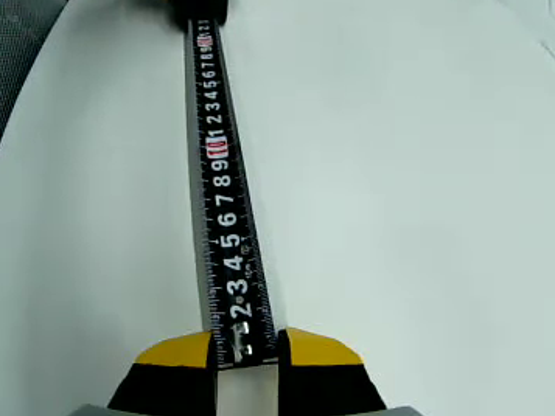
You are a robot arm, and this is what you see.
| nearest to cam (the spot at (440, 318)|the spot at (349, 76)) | The spot at (440, 318) |
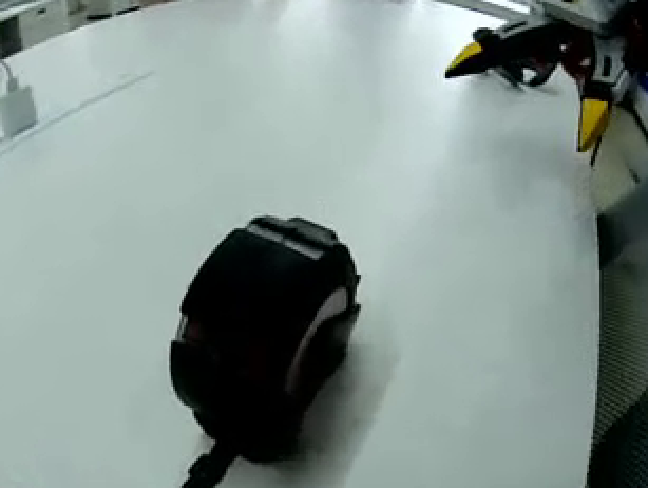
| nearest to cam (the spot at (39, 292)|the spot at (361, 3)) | The spot at (39, 292) |
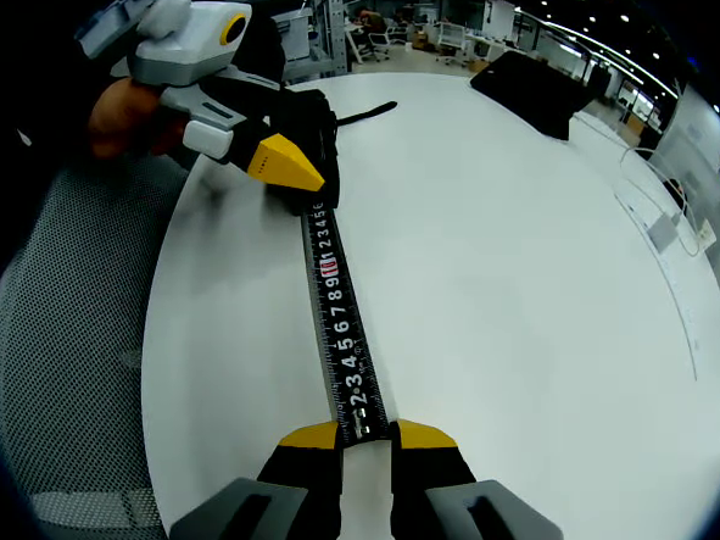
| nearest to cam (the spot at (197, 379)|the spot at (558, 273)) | The spot at (197, 379) |
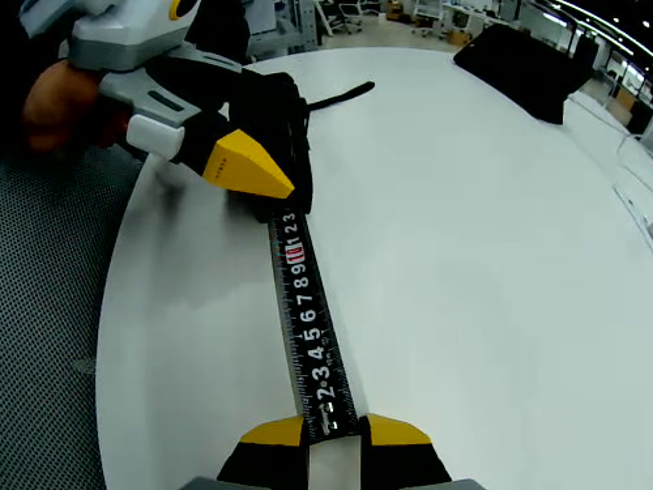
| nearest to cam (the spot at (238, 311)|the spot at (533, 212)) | The spot at (238, 311) |
